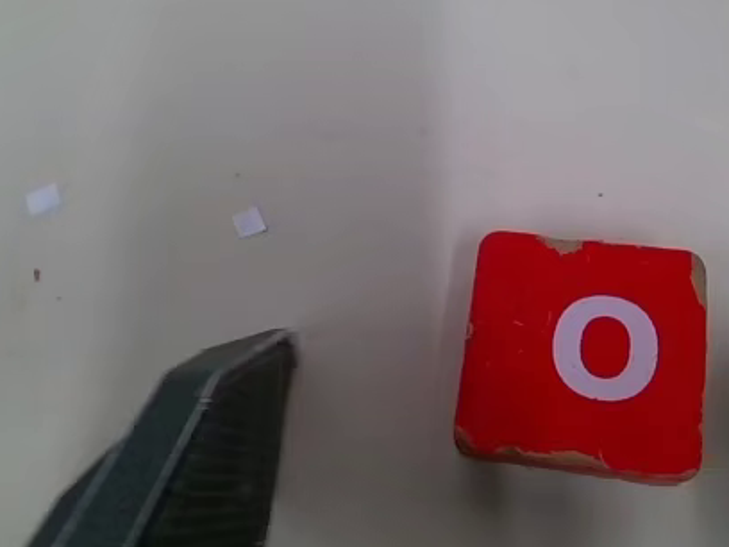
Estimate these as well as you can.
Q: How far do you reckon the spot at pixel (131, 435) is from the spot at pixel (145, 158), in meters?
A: 0.063
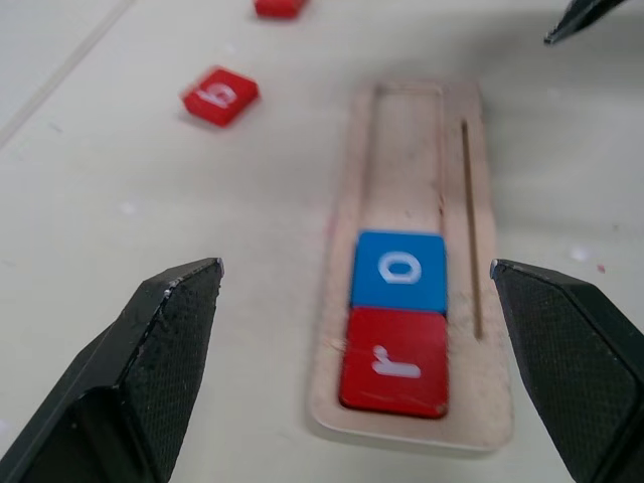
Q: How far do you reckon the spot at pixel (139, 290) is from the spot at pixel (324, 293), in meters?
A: 0.071
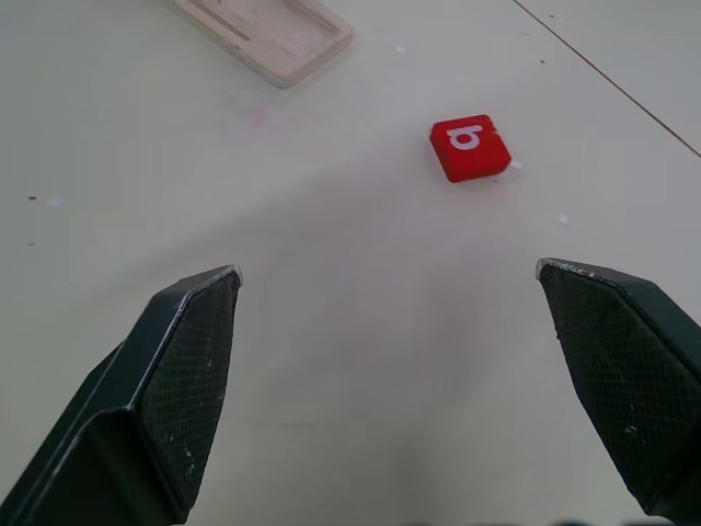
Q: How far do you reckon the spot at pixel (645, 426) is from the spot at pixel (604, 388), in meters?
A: 0.011
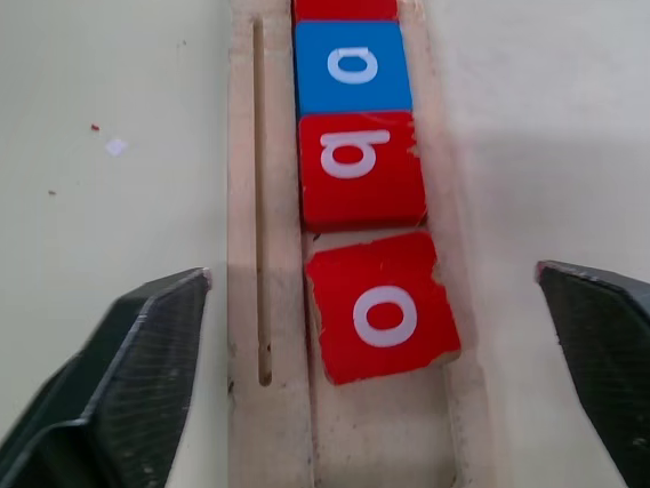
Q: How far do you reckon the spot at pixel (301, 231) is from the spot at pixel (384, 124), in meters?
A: 0.035
